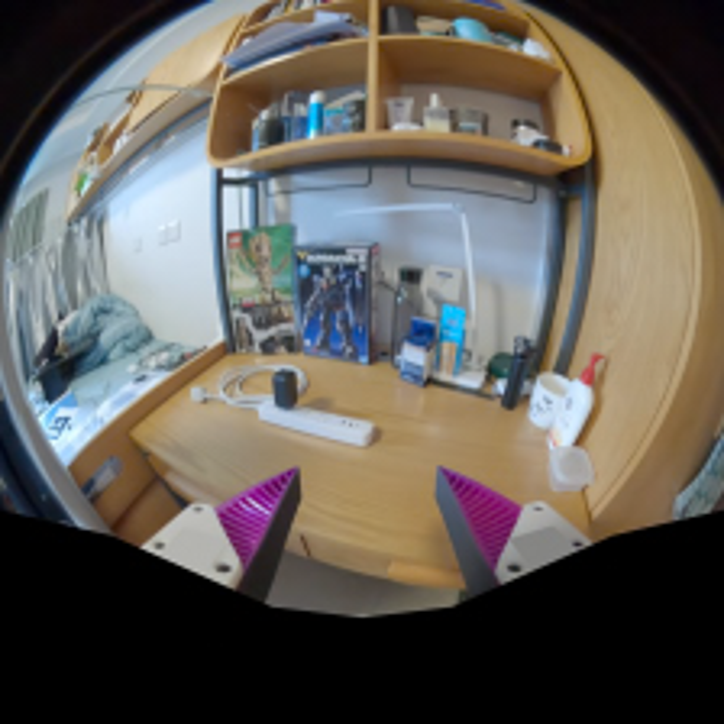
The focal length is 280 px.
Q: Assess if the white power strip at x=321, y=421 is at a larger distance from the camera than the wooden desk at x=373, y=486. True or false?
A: True
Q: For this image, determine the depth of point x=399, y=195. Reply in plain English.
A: Approximately 0.671 meters.
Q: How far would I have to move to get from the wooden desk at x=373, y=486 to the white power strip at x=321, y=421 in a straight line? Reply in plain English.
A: Around 0.154 meters.
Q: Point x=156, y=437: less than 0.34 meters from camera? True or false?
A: False
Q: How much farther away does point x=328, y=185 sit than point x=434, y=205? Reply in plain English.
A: That's about 0.170 meters.
